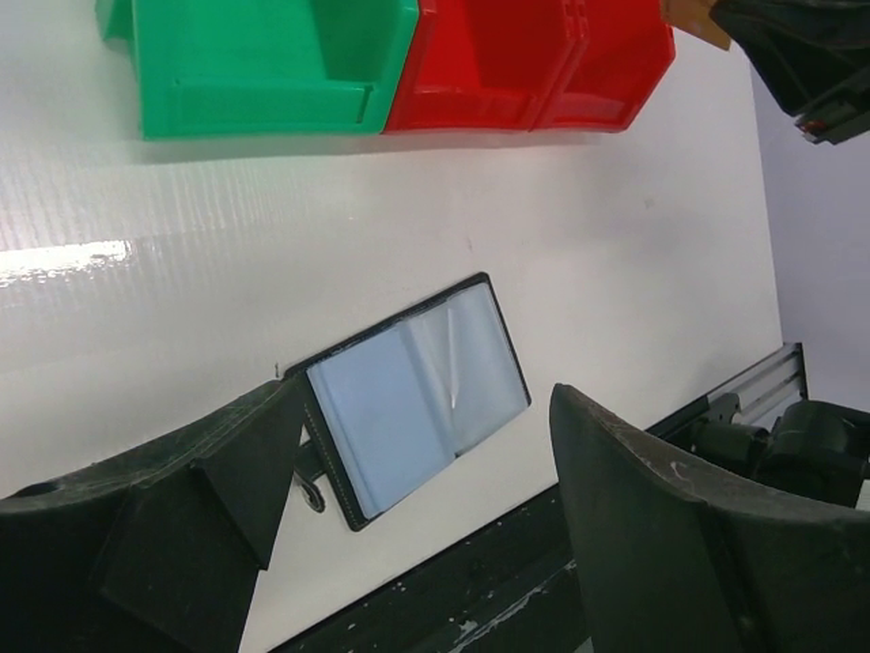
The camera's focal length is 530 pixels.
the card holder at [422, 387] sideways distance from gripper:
Left by 0.8 centimeters
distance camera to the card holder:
32.5 centimeters
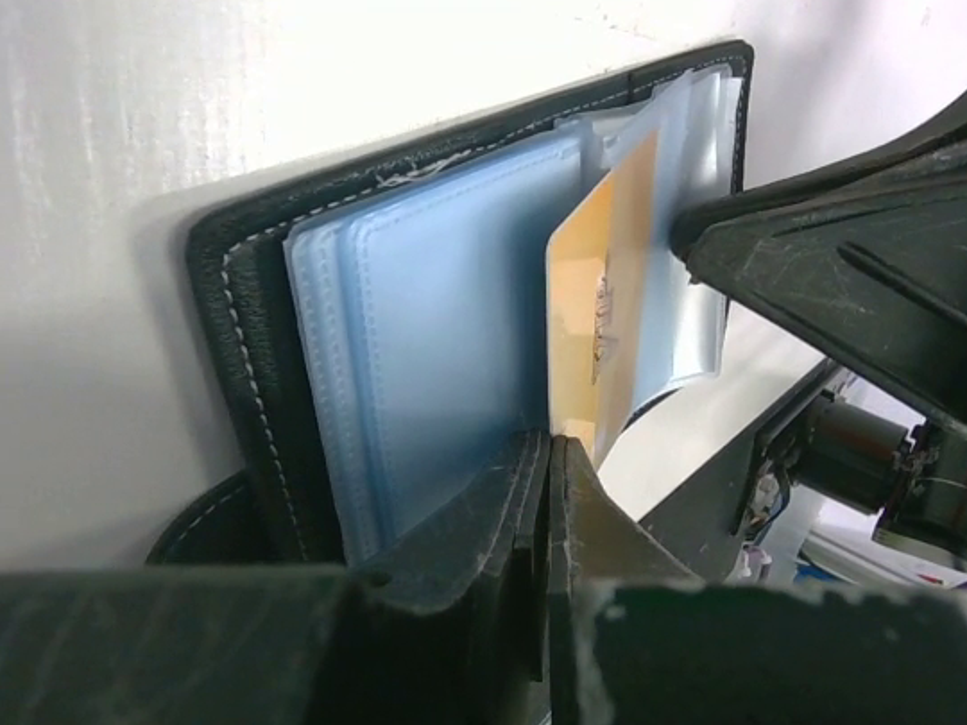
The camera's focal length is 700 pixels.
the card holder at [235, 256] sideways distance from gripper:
Left by 3.8 centimeters
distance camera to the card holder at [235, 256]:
8.8 centimeters
